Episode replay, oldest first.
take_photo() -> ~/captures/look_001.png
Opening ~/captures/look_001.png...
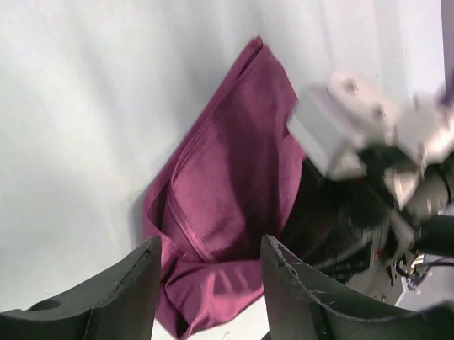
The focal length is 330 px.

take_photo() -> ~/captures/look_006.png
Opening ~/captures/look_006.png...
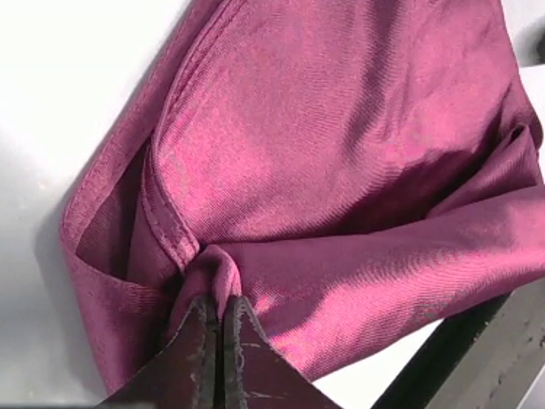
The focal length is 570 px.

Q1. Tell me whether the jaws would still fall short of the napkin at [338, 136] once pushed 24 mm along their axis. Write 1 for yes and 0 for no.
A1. 1

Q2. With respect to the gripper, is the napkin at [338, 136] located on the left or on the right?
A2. right

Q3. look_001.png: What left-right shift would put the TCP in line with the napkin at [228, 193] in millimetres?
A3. 19 right

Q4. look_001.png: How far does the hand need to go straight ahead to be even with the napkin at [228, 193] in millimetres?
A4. 85

